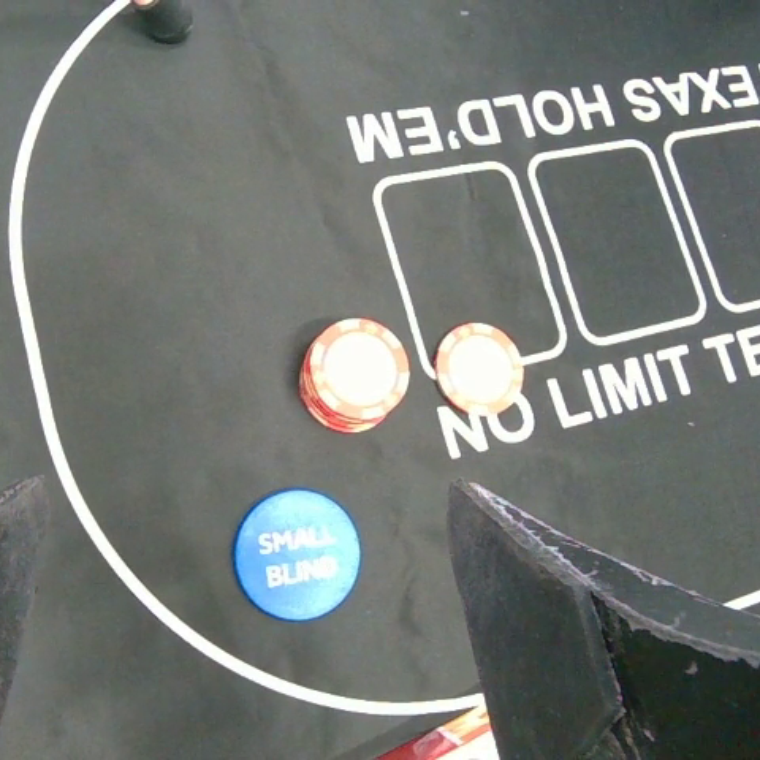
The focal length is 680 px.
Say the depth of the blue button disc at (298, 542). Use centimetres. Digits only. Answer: 25.8
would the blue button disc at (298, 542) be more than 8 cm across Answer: no
